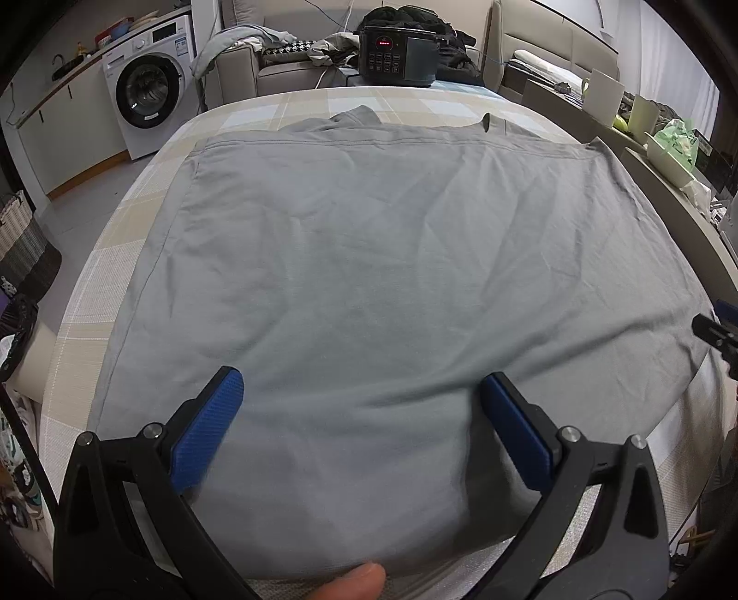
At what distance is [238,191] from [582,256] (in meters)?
0.268

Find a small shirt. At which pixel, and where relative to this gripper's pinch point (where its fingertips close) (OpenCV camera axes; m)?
(377,259), offset (0.008, -0.053, 0.025)

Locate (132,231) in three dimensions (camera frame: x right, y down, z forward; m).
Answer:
(-0.209, -0.055, 0.191)

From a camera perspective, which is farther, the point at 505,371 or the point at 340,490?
the point at 505,371

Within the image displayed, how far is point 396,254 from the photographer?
0.158 meters

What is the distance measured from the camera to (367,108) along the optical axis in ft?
0.974

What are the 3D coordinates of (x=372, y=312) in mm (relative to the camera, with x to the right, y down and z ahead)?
(5, 9, 135)

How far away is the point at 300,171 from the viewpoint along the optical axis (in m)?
0.210

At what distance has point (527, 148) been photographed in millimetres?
285

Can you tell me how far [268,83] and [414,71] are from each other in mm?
831

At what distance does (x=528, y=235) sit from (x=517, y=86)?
2.548m

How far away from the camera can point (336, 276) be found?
0.146m

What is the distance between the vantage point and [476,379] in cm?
11.6

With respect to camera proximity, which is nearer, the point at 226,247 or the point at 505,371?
the point at 505,371

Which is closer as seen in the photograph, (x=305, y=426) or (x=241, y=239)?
(x=305, y=426)

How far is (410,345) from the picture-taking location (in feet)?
0.410

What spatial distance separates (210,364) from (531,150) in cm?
39.2

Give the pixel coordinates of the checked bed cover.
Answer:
(111, 279)

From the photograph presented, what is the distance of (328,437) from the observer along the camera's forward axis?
0.100 meters
